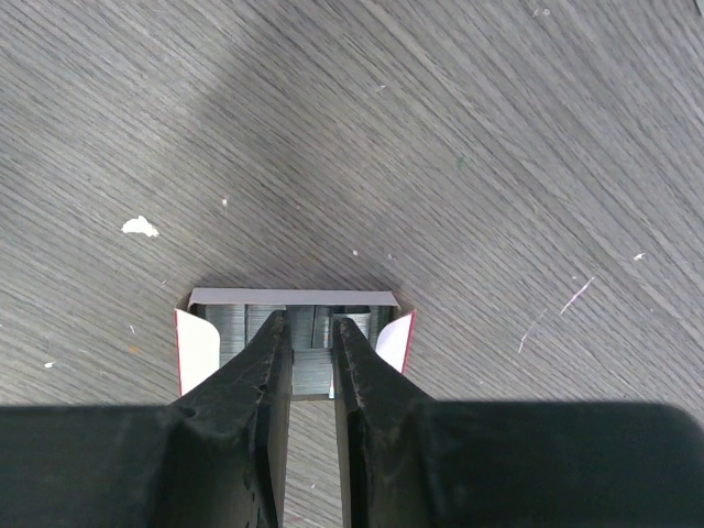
Measured from the camera, is pixel (x=65, y=119) farther than pixel (x=154, y=329)?

No

What's the camera depth reading for pixel (x=596, y=345)?

Pixel (x=596, y=345) sits about 0.192 m away.

Distance from camera: which is greater, pixel (x=369, y=484) or pixel (x=666, y=251)?

Looks like pixel (x=666, y=251).

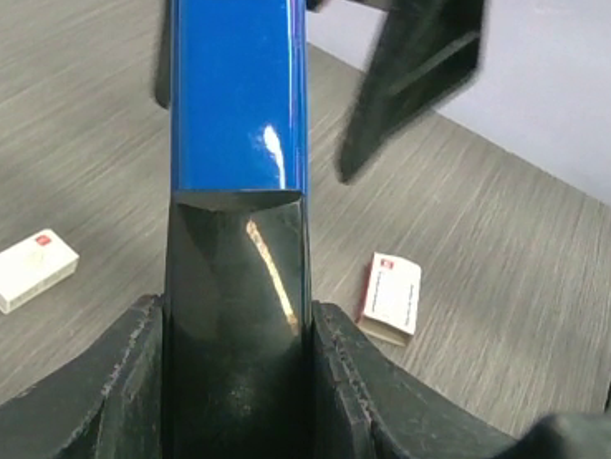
Measured from the camera, is pixel (x=424, y=130) farther than pixel (x=111, y=212)?

Yes

What's the camera depth reading for pixel (x=331, y=45)?

Pixel (x=331, y=45) sits about 0.787 m away.

Distance from camera: which is greater, pixel (x=302, y=358) or pixel (x=519, y=358)?

Looks like pixel (x=519, y=358).

